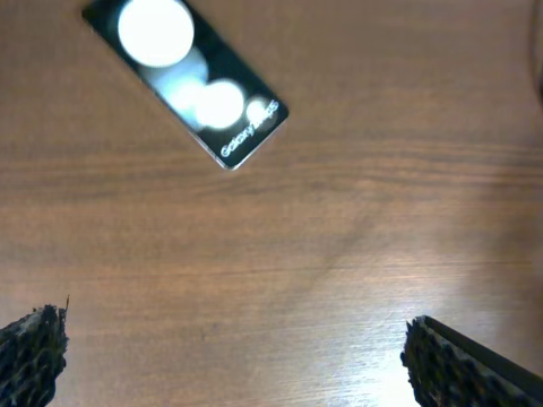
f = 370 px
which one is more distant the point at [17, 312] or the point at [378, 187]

the point at [378, 187]

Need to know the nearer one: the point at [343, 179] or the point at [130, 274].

the point at [130, 274]

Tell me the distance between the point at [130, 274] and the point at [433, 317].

about 0.254 meters

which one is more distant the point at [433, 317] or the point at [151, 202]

the point at [433, 317]

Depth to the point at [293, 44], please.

about 0.305 meters

